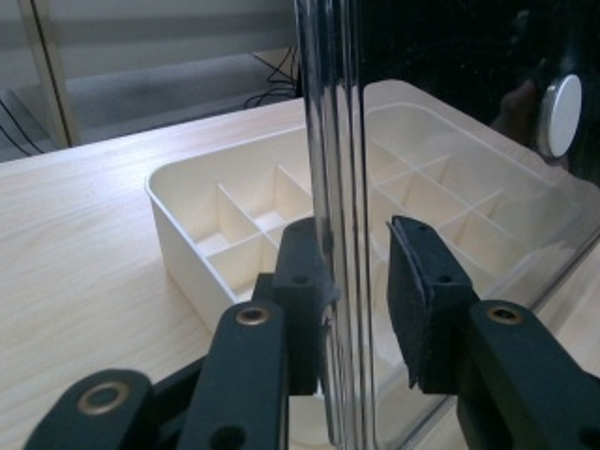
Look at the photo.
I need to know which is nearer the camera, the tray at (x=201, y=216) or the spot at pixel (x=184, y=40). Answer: tray at (x=201, y=216)
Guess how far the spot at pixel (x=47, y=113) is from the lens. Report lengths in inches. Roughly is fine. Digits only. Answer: 54
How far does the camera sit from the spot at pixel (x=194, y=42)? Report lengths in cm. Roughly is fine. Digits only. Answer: 159
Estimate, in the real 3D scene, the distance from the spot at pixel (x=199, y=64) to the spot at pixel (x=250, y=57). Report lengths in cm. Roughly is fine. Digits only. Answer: 34
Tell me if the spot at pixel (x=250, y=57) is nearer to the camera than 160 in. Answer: Yes.
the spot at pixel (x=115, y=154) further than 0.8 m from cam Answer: No.
